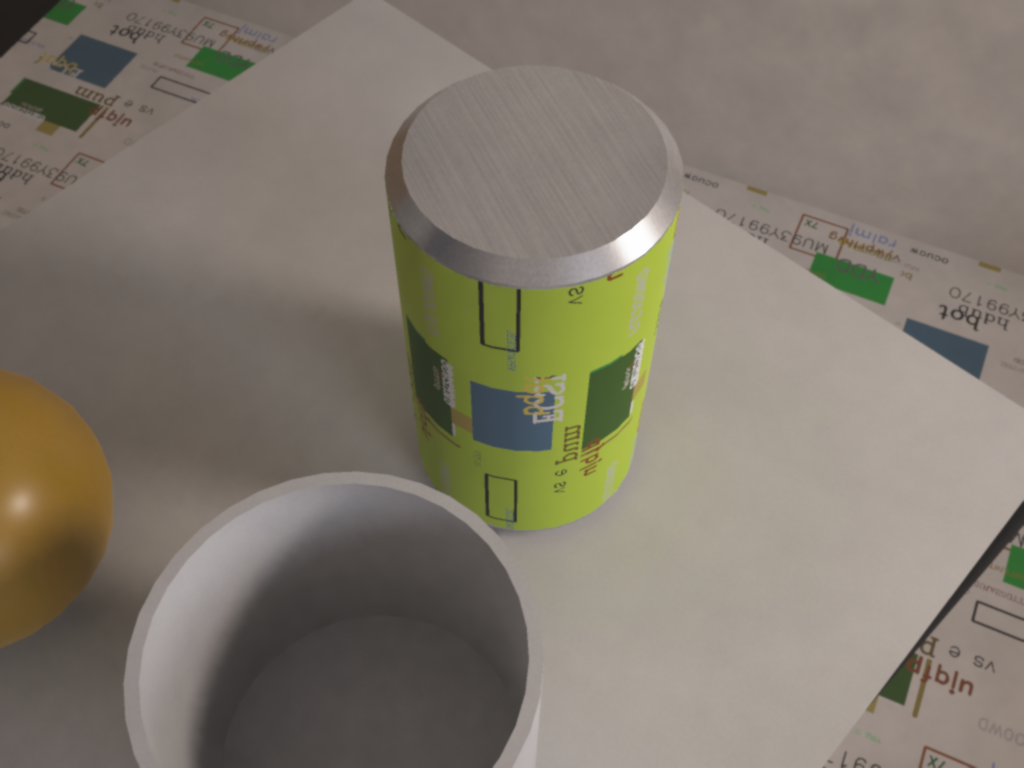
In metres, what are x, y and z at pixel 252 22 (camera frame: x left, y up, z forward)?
(0.278, 0.388, 1.221)

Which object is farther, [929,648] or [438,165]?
[929,648]

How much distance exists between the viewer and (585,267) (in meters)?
0.234

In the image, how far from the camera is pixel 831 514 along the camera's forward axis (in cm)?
33.7

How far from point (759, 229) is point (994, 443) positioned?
0.739m

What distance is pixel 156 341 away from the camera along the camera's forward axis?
37.0 cm

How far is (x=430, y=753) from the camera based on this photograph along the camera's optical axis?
11.57 inches

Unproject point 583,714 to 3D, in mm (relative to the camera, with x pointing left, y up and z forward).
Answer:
(-19, -88, 304)

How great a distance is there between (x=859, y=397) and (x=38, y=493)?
0.789 feet

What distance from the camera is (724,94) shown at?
102.2cm

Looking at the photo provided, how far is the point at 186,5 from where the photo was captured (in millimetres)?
1238

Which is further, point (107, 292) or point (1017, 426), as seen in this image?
point (107, 292)

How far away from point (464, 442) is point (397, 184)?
0.078 meters

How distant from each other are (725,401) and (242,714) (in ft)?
0.560

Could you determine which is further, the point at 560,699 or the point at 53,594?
the point at 560,699

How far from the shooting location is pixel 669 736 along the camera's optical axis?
30.1 cm

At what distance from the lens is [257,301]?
379 mm
